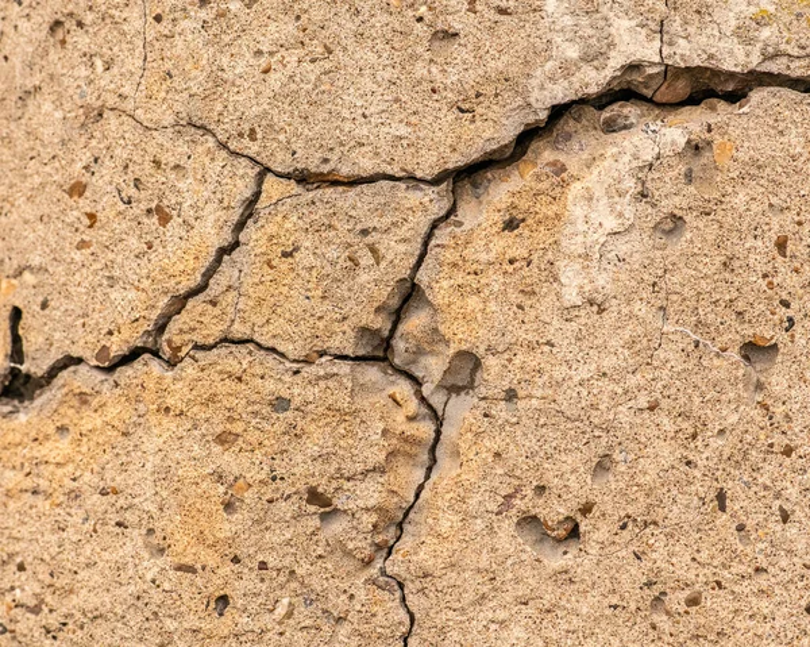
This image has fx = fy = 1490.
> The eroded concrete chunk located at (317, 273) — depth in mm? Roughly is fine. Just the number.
531
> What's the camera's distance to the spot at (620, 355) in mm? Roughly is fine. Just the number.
518
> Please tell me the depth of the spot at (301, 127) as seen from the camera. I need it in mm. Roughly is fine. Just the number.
533
